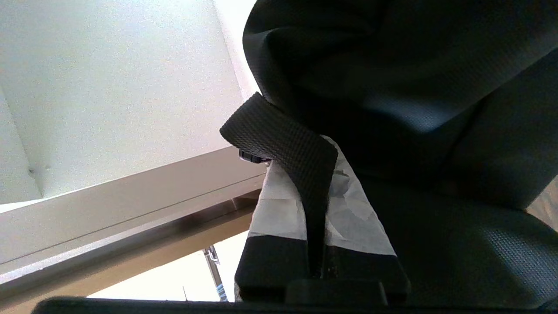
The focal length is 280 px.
please estimate depth for pixel 16,299
No need to be exact.
=> ~59 cm
Pixel 45,244 is how far from the camera? No need to be exact.
=> ~50 cm
What distance is pixel 93,104 from the camera at? No need to be exact.
=> ~53 cm
In this picture, how far from the camera is pixel 30,186? No need to be exact.
=> ~49 cm
Depth estimate for pixel 138,230, please. No need to be exact.
=> ~58 cm
How far apart, point to point, are pixel 93,104 and pixel 169,256? No need to be exact.
=> ~39 cm
Which is the more faraway one, pixel 161,63 or pixel 169,256?
=> pixel 169,256
